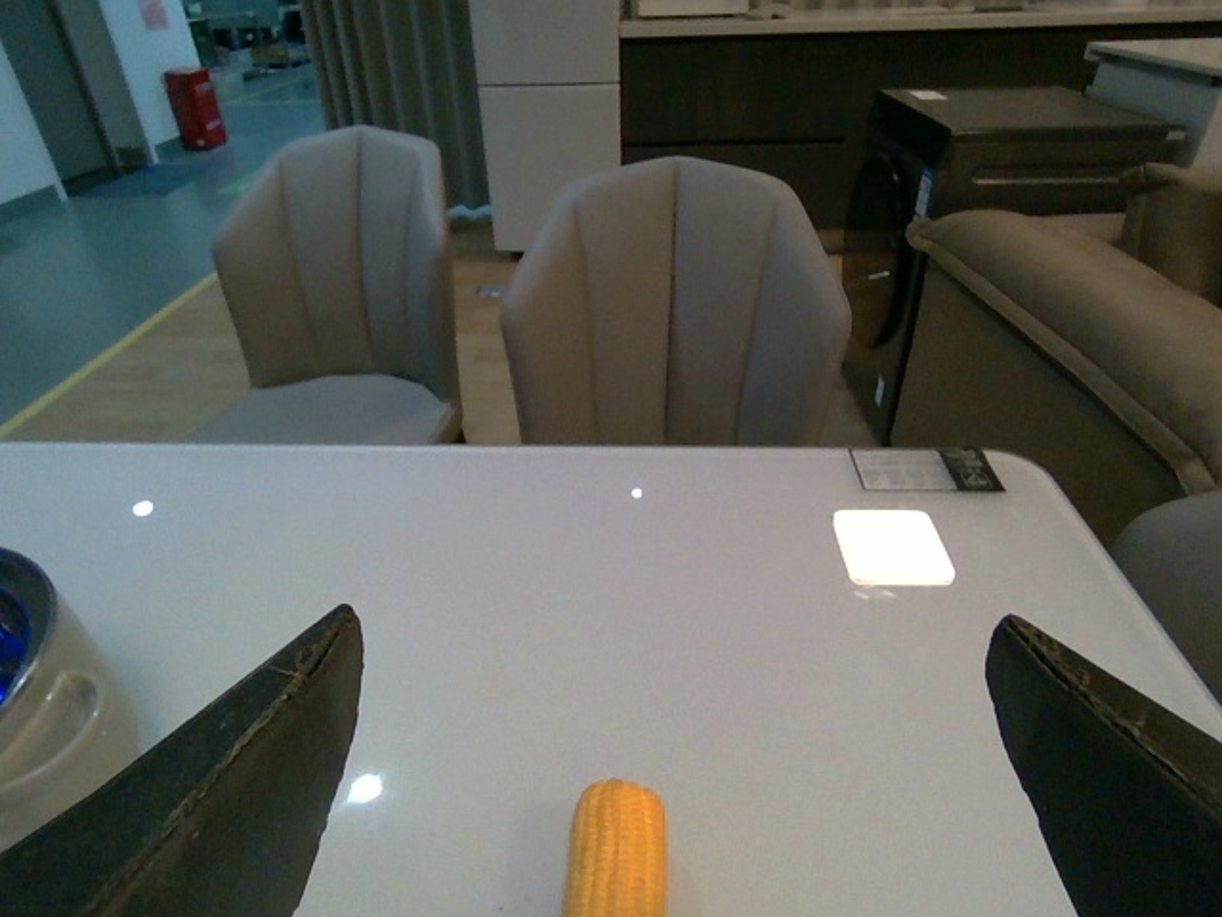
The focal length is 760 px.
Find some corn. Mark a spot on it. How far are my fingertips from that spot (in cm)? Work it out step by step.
Where the fingertips would meet: pixel (671, 638), depth ~ 10.0 cm
Corn: pixel (617, 839), depth ~ 37.7 cm
Ahead = object depth - fingertip depth = 37.7 - 10.0 = 27.7 cm
Right of the fingertips ~ -0.5 cm
Down from the fingertips ~ 16.3 cm
Straight-line distance = sqrt(ahead**2 + right**2 + down**2) = sqrt(27.7**2 + (-0.5)**2 + 16.3**2) = 32.1 cm
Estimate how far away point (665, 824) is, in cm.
40.6
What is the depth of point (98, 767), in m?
0.392
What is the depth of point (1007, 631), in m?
0.097
